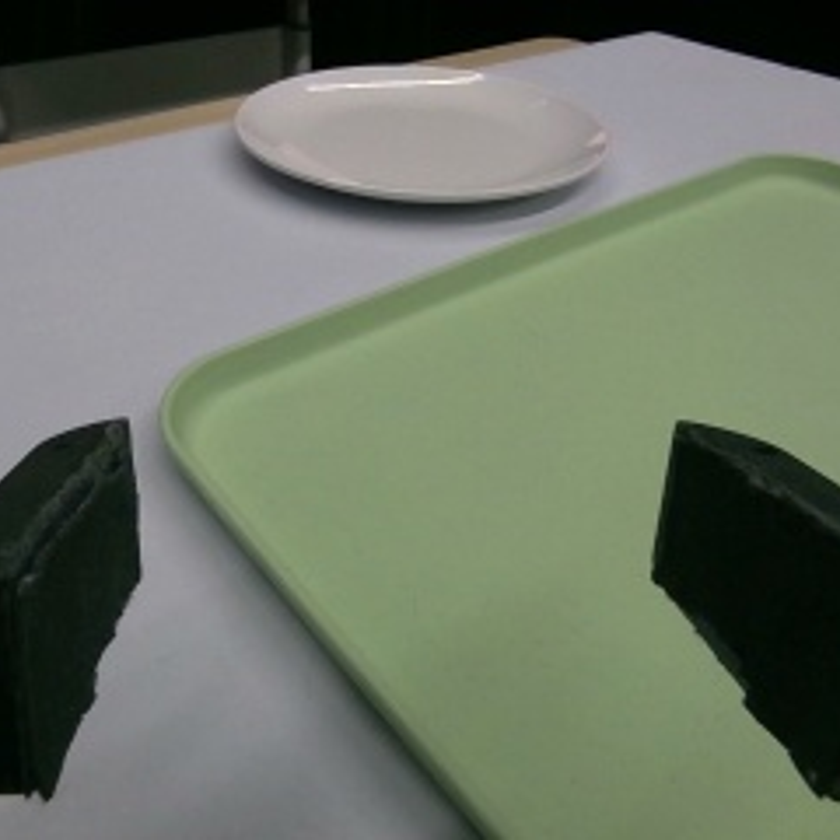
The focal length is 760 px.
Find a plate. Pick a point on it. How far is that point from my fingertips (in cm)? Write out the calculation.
Where the fingertips would meet: at (397, 470), depth ≈ 11.4 cm
Plate: at (421, 131), depth ≈ 44.6 cm
Forward = object depth - fingertip depth = 44.6 - 11.4 = 33.2 cm
Right of the fingertips ≈ 4.3 cm
Down from the fingertips ≈ -17.8 cm
Straight-line distance = sqrt(forward^2 + right^2 + down^2) = sqrt(33.2^2 + 4.3^2 + (-17.8)^2) = 37.9 cm
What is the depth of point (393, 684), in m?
0.177
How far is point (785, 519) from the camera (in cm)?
7.9
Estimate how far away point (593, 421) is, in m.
0.250
